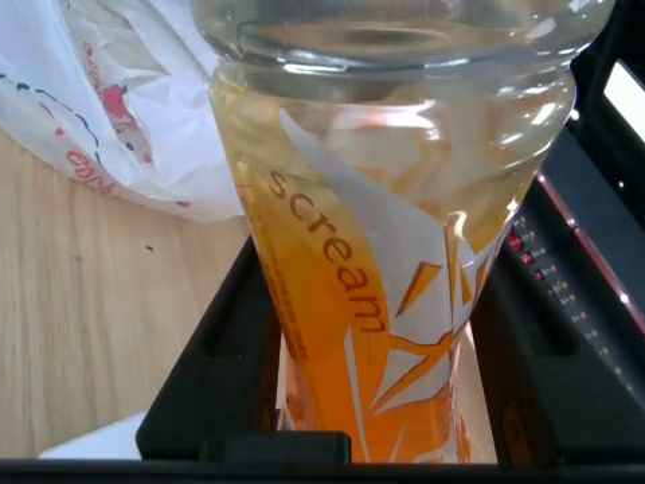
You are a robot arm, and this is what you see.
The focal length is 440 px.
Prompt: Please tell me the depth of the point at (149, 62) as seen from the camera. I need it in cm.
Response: 42.5 centimeters.

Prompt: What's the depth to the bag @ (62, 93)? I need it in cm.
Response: 22.0 centimeters.

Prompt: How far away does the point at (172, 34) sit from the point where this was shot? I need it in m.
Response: 0.427 meters.

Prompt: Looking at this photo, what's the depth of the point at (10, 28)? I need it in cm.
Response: 21.5 centimeters.

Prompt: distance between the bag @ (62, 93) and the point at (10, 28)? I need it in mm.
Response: 36 millimeters.

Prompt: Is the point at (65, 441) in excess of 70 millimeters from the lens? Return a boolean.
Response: True

